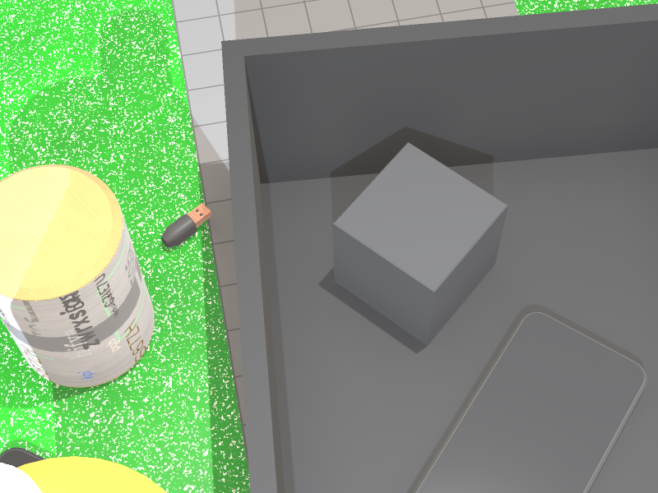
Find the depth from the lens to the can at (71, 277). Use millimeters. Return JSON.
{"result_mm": 527}
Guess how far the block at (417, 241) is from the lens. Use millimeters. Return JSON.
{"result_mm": 581}
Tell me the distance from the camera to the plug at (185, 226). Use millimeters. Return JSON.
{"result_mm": 651}
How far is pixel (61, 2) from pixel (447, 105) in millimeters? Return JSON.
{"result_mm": 282}
